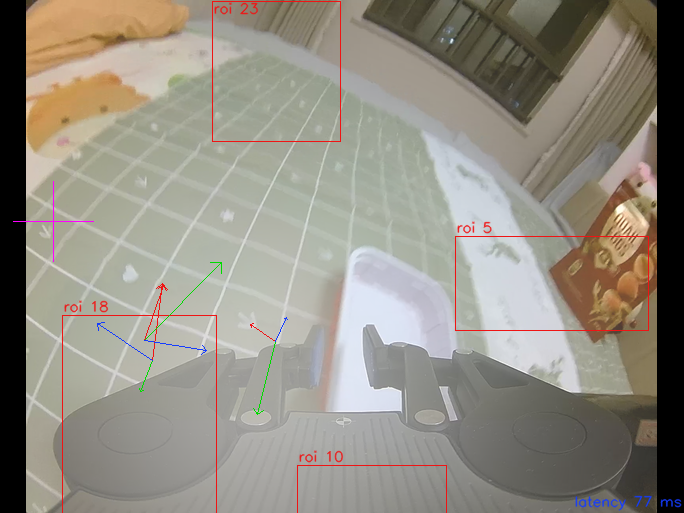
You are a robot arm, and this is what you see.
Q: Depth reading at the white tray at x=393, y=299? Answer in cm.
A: Approx. 28.5 centimetres.
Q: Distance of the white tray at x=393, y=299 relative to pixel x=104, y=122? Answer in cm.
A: Approx. 40.8 centimetres.
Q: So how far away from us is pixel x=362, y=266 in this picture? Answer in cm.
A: Approx. 26.6 centimetres.
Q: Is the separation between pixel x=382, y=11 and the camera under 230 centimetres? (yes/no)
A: Yes.
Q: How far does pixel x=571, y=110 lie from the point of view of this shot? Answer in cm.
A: Approx. 145.6 centimetres.
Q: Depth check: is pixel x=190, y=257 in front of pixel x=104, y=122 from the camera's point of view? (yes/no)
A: Yes.
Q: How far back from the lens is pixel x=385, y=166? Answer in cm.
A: Approx. 50.0 centimetres.
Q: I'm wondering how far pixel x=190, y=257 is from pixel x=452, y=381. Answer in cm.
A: Approx. 20.4 centimetres.
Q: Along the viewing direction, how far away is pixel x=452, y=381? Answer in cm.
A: Approx. 9.0 centimetres.
